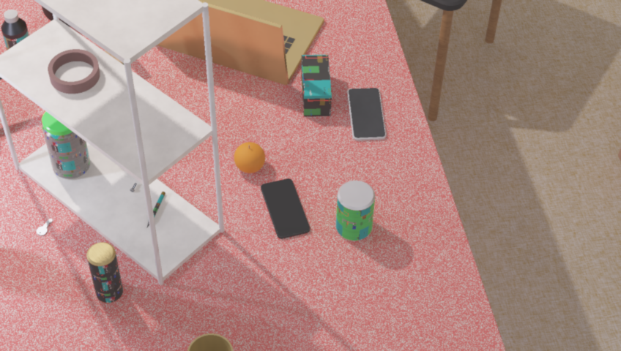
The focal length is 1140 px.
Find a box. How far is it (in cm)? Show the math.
Pixel: (315, 85)
Endpoints: (314, 55), (318, 115)
Apparent size = √((318 - 314)² + (115 - 55)²) = 60 px
Real size ≈ 13.8 cm
Depth = focal length × real size / apparent size = 1140 × 13.8 / 60 = 262.2 cm
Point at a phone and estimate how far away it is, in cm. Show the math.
Pixel: (285, 208)
Endpoints: (269, 213), (300, 203)
Apparent size = √((300 - 269)² + (213 - 203)²) = 33 px
Real size ≈ 6.7 cm
Depth = focal length × real size / apparent size = 1140 × 6.7 / 33 = 231.5 cm
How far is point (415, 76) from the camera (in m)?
3.416
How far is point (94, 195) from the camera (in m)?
2.333
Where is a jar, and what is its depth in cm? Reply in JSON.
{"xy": [64, 148], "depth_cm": 227.7}
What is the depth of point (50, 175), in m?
2.365
